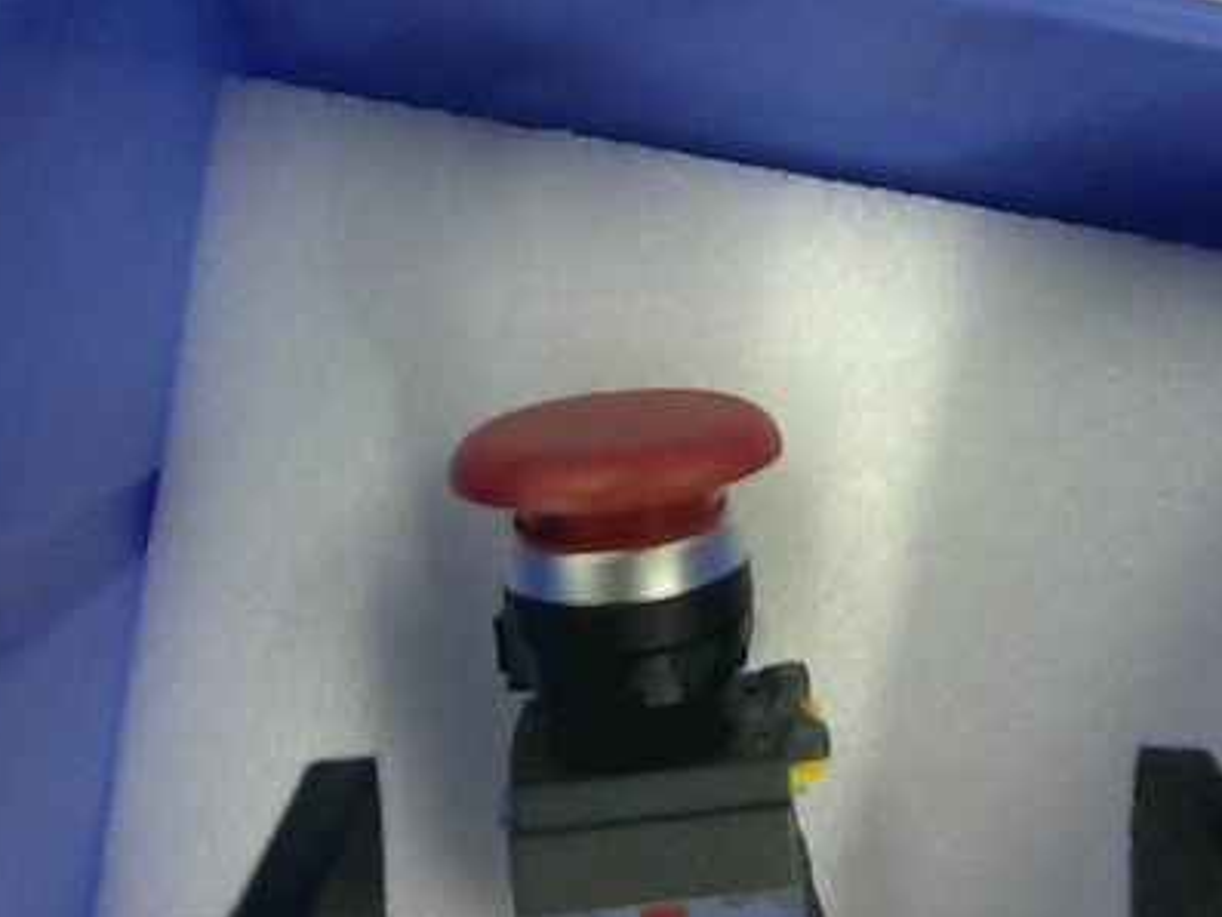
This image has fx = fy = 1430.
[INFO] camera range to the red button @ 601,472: 16 centimeters.
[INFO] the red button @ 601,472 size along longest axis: 4 centimeters.
